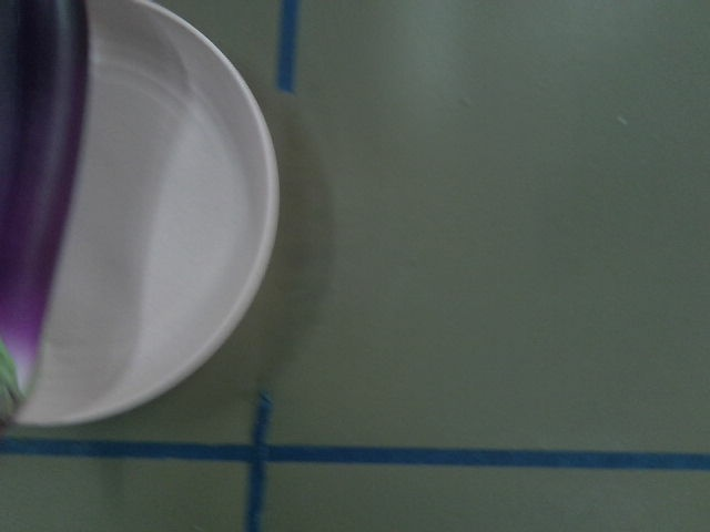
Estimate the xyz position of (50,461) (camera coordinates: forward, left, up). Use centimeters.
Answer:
(28.6, 17.0, -10.7)

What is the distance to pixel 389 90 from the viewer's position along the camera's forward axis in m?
0.28

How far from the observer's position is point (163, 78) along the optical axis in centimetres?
27.9

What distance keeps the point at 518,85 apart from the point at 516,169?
0.05m

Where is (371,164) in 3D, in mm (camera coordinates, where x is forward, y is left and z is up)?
(284, -9, 58)

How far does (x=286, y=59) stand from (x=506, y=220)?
0.491 feet

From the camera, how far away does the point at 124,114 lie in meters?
0.28

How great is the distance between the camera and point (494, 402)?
28.8 cm

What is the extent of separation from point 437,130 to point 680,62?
13.9 centimetres

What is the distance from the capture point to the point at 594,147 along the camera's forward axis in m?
0.28

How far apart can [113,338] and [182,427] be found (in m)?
0.06

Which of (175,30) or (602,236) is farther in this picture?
(602,236)

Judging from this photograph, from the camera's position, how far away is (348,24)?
0.28 m

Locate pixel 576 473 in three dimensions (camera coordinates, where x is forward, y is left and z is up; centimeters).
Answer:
(28.9, -12.4, -11.5)

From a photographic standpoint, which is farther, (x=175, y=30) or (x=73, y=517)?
(x=73, y=517)

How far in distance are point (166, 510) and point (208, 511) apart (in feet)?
0.07

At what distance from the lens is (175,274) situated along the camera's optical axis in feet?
0.93

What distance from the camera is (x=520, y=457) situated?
28.8 cm

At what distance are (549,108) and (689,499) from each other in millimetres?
234

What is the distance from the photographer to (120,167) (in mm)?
282
